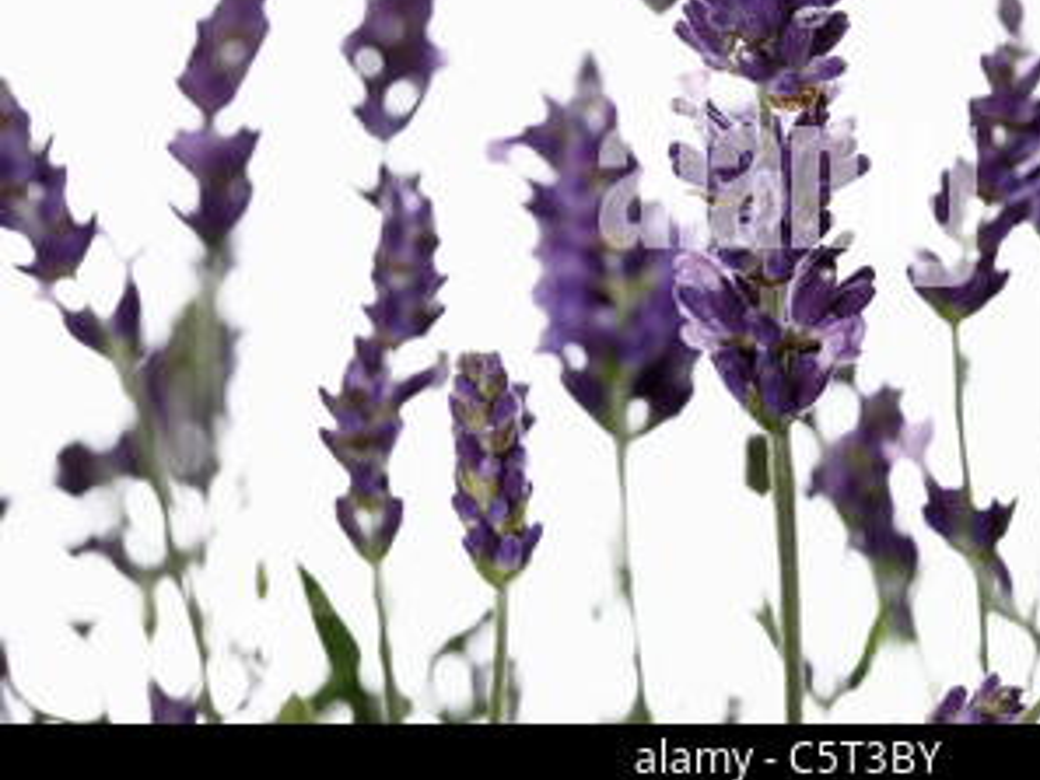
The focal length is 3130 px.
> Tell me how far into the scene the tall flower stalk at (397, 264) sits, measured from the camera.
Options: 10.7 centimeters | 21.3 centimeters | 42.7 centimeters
42.7 centimeters
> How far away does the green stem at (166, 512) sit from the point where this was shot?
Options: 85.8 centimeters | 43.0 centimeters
43.0 centimeters
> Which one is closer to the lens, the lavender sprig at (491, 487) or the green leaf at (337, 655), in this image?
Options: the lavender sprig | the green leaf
the lavender sprig
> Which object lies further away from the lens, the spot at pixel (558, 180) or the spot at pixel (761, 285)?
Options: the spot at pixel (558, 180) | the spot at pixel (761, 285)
the spot at pixel (558, 180)
